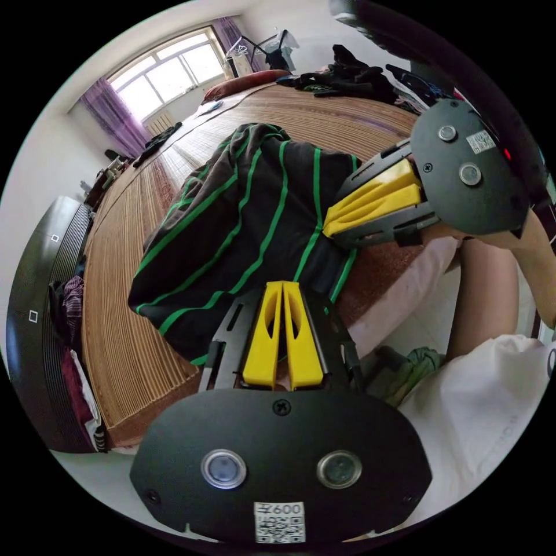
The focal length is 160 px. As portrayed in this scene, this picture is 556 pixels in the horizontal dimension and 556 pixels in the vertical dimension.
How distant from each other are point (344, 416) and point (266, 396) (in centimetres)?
2.9

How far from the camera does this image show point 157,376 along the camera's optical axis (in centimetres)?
25.0

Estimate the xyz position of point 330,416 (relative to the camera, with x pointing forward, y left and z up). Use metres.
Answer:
(0.043, -0.017, -0.044)

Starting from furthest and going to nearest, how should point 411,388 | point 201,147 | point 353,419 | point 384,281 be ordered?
point 201,147 → point 411,388 → point 384,281 → point 353,419

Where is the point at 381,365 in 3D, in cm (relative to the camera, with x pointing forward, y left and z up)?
(62.4, -46.4, -37.4)

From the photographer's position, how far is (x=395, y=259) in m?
0.207

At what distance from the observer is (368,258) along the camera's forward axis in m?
0.216

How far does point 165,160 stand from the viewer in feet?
2.011

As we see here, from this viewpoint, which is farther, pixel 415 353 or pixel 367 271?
pixel 415 353

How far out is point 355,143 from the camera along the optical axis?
30.1cm

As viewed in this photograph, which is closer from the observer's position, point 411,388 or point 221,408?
point 221,408

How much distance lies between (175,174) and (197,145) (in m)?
0.213

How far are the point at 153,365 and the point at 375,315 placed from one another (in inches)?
16.91

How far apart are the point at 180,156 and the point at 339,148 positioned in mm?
721

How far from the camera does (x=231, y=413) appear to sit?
0.044 m

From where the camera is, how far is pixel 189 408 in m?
0.043

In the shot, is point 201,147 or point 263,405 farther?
point 201,147

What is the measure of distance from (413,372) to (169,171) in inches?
45.96

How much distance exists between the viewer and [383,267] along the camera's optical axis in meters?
0.208

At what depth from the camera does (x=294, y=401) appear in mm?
49

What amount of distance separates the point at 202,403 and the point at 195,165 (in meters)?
0.681

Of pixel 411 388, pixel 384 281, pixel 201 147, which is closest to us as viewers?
pixel 384 281

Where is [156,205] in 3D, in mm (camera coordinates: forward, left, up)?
(442, 443, 279)
